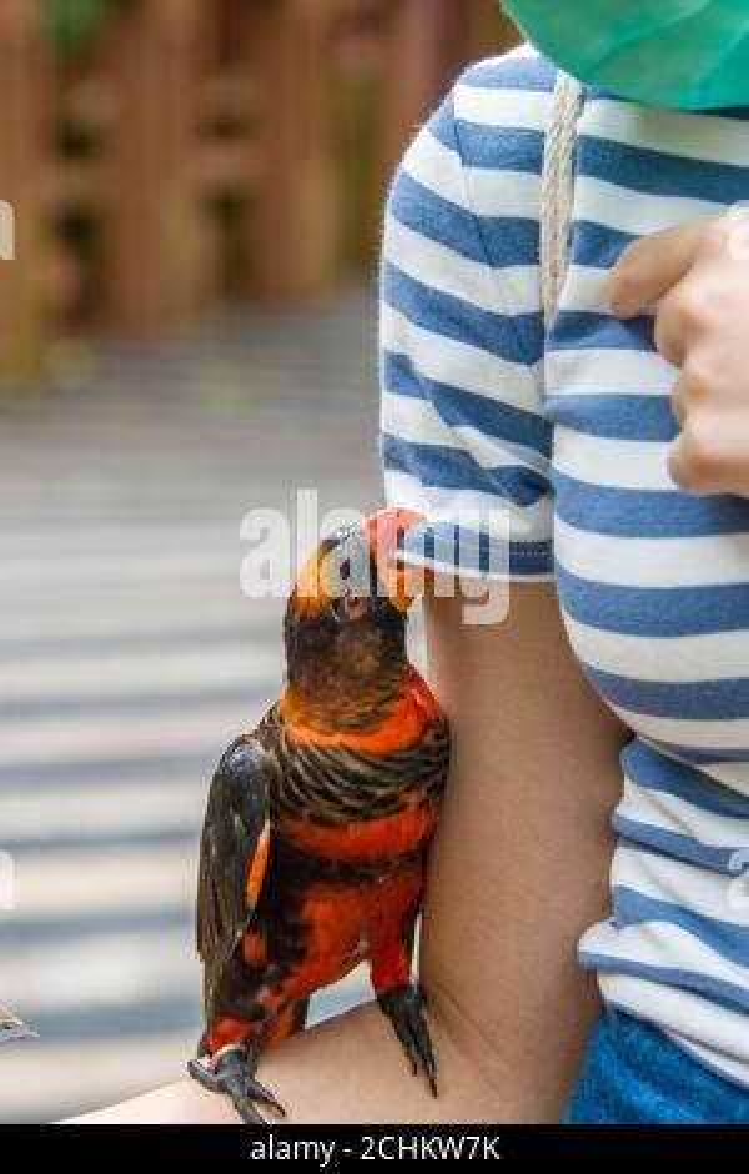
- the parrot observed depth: 4 feet
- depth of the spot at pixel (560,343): 4 feet
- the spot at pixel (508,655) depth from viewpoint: 5 feet
